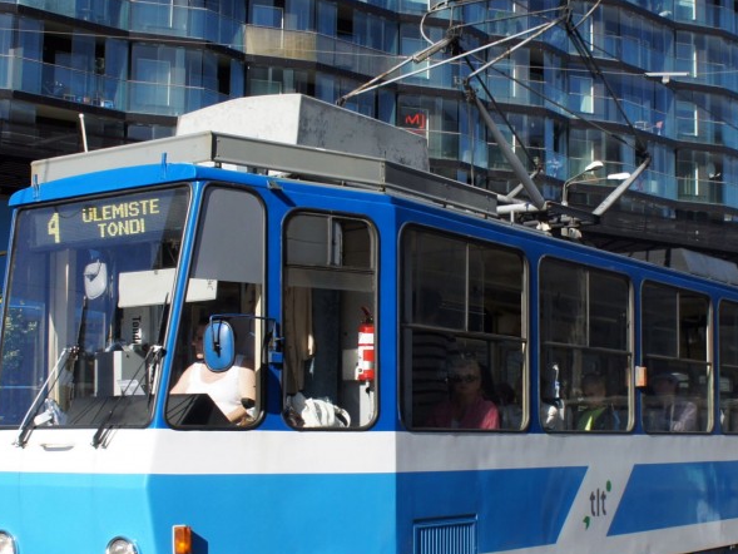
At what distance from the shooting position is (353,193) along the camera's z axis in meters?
6.74

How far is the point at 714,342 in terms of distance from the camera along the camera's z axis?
33.2 ft

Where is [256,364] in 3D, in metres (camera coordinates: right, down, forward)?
(-0.57, 0.44, 6.25)

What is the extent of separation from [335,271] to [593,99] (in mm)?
44805

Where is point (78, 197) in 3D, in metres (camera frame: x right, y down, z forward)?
(-1.56, -0.43, 6.80)

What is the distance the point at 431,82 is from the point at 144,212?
128 ft

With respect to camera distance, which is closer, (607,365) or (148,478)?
(148,478)

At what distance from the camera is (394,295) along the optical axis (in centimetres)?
675

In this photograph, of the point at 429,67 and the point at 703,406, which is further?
the point at 429,67

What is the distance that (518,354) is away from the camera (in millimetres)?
7604

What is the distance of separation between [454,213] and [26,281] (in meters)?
2.45

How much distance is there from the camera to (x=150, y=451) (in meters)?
6.00

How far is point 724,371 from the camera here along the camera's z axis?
404 inches

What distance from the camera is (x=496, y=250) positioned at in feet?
24.8

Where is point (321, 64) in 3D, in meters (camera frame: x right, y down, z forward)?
(-1.55, -7.01, 41.37)

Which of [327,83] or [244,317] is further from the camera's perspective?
[327,83]

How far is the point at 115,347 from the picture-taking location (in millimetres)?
6402

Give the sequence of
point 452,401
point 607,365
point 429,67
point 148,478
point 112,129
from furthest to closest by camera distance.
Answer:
point 112,129 > point 429,67 > point 607,365 > point 452,401 > point 148,478

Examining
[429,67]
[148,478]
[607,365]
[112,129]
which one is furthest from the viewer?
[112,129]

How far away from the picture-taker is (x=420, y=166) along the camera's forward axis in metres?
9.02

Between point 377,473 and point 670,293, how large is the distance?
389cm

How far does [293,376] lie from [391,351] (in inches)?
23.0

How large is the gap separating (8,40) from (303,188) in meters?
31.7
